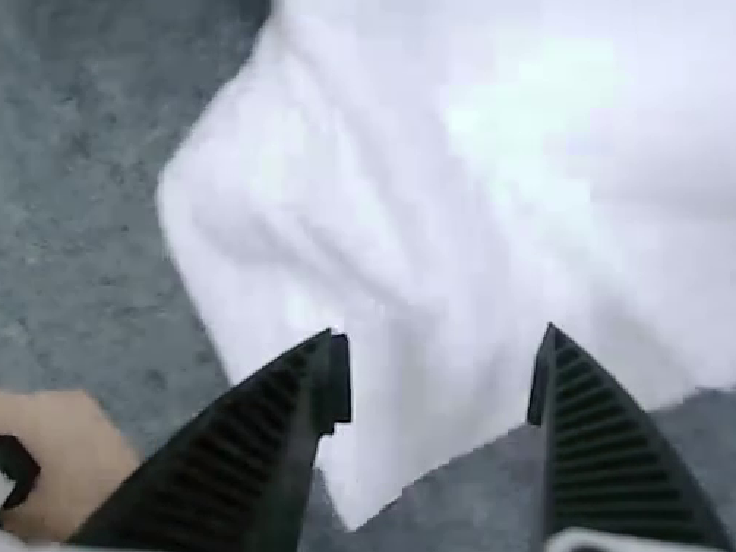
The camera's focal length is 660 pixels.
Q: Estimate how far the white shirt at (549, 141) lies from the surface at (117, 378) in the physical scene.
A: 0.123 metres
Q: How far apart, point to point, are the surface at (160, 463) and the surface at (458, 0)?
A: 0.105 metres
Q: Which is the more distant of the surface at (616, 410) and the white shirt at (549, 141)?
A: the white shirt at (549, 141)
